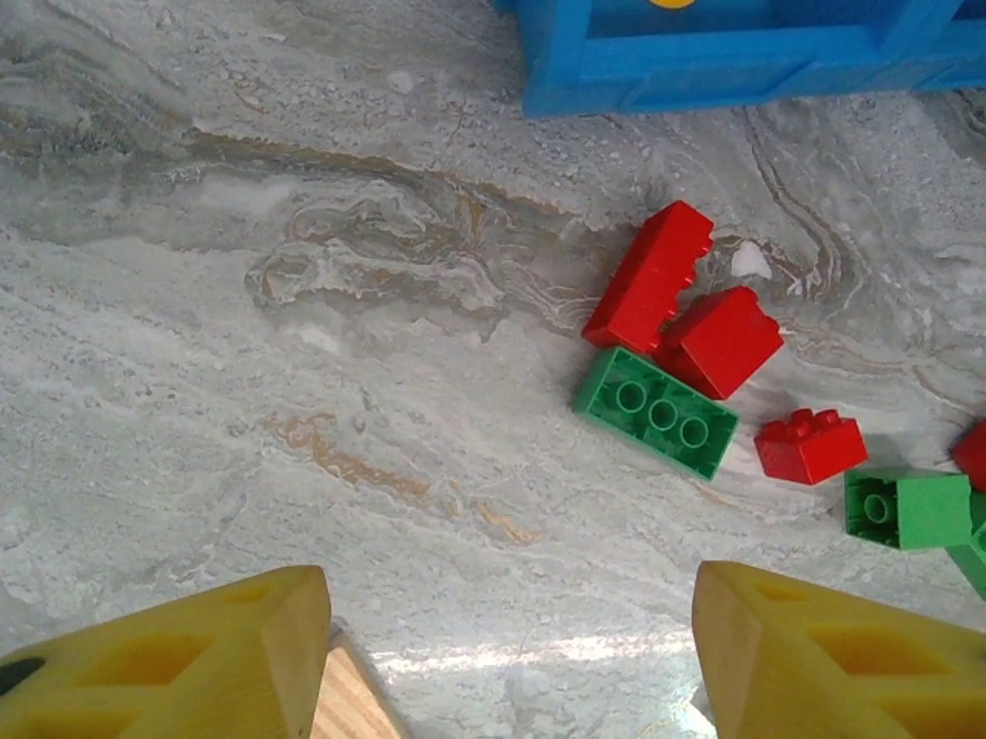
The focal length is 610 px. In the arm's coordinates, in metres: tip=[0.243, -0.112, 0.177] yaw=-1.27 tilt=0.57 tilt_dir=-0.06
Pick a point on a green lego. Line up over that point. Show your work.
Green lego: pixel (653, 410)
Going straight down, the gripper lands at: (424, 485)
Offset right in the picture ≈ 0.095 m
Offset up in the picture ≈ 0.030 m
Picture right, in the arm's axes = (cos(yaw), sin(yaw)) = (cos(-1.27), sin(-1.27)) = (0.296, -0.955)
Picture up, in the arm's axes = (-sin(yaw), cos(yaw)) = (0.955, 0.296)
Move = offset right · picture right + offset up · picture up = 0.095 · (0.296, -0.955) + 0.030 · (0.955, 0.296) = (0.057, -0.082) m
New position = tip + move = (0.243, -0.112) + (0.057, -0.082) = (0.300, -0.194) m
Distance to move = √(0.057² + (-0.082)²) = 0.100 m
Lined up to begin with (within 0.02 m)? 0.100 ≥ 0.02, so no
